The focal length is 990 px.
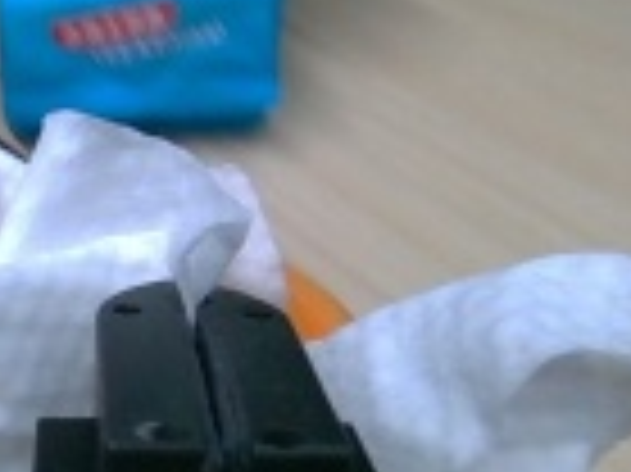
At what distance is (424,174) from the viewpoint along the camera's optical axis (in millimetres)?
411

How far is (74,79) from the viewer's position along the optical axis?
38.1 centimetres

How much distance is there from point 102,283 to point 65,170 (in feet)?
0.06

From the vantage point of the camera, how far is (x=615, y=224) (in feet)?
1.30

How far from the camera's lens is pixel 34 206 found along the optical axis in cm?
11.2

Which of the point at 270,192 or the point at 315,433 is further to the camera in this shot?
the point at 270,192

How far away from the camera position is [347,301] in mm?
347

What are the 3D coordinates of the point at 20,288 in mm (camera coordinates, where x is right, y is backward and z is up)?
(-31, -100, -5)

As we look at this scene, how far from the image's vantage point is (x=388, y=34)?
1.648 feet

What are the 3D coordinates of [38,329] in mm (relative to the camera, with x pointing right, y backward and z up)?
(-30, -103, -10)

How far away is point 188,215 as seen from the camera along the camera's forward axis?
0.413ft

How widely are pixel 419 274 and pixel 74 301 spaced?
26.6 centimetres

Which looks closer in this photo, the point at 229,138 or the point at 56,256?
the point at 56,256

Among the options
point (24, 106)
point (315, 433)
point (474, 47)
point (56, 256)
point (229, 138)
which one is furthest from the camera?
point (474, 47)

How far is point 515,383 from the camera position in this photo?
0.10 meters

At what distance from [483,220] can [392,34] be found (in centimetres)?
14.6

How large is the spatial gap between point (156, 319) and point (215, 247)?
3.1cm
